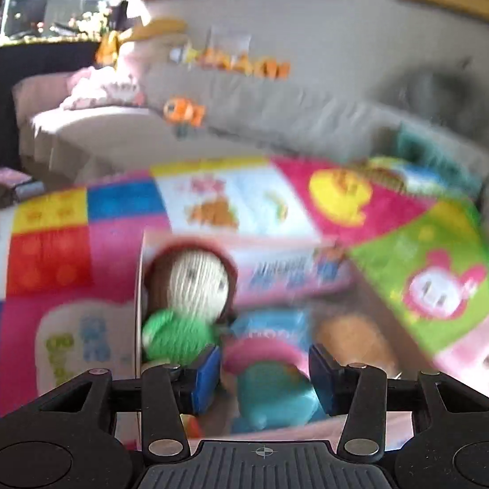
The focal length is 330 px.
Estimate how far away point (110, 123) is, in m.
1.160
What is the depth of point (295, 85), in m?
1.096
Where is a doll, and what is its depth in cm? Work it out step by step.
Pixel: (189, 283)
Endpoints: (148, 297), (227, 311)
Size in the image = sqrt((227 - 148)**2 + (311 - 297)**2) = 80 px
Real size ~ 6.1 cm
Distance = focal length * real size / size in the image = 330 * 6.1 / 80 = 25.2 cm
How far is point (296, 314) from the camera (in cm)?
25.1
